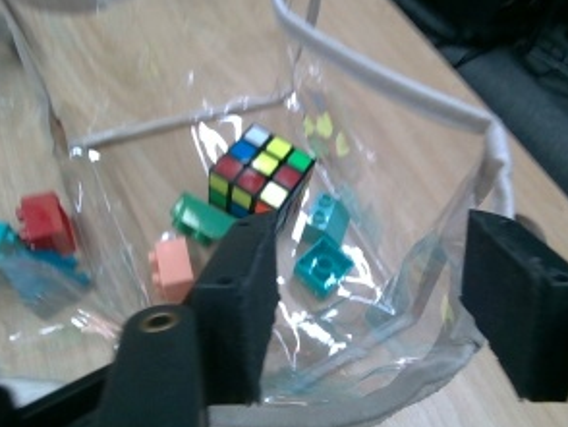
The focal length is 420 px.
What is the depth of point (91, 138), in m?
0.34
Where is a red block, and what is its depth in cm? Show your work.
Location: (47, 234)
Edges: (39, 193), (49, 249)
Size in pixels = sqrt((49 - 39)**2 + (249 - 193)**2) = 57 px
Real size ~ 3.7 cm
Depth = focal length * real size / size in pixels = 420 * 3.7 / 57 = 27.3 cm
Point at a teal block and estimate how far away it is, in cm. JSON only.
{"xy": [329, 217], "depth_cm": 31.6}
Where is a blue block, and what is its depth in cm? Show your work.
Location: (323, 265)
Edges: (306, 251), (339, 284)
Size in pixels = sqrt((339 - 306)**2 + (284 - 251)**2) = 47 px
Real size ~ 3.4 cm
Depth = focal length * real size / size in pixels = 420 * 3.4 / 47 = 30.4 cm
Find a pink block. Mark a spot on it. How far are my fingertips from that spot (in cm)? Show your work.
Where the fingertips would meet: pixel (368, 237), depth ~ 11.2 cm
Pink block: pixel (169, 257), depth ~ 27.1 cm
Forward = object depth - fingertip depth = 27.1 - 11.2 = 15.9 cm
Right of the fingertips ~ -11.6 cm
Down from the fingertips ~ 2.3 cm
Straight-line distance = sqrt(forward**2 + right**2 + down**2) = sqrt(15.9**2 + (-11.6)**2 + 2.3**2) = 19.8 cm
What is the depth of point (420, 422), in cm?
28.6
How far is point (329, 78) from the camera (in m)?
0.44
